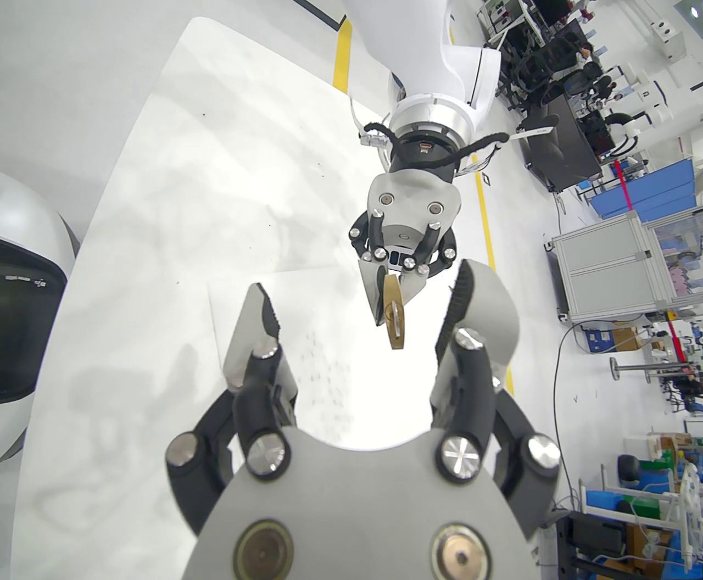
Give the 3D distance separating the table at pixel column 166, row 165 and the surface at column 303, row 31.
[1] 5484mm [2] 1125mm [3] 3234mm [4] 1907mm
[4] 1907mm

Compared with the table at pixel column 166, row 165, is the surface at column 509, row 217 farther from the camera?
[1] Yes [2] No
[1] Yes

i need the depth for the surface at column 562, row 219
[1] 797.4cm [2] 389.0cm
[2] 389.0cm

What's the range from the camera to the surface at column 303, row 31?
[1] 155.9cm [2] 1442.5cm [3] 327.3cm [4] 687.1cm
[1] 155.9cm

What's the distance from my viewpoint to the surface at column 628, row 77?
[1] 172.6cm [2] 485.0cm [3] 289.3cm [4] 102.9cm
[3] 289.3cm

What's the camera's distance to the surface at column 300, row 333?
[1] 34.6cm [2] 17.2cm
[1] 34.6cm

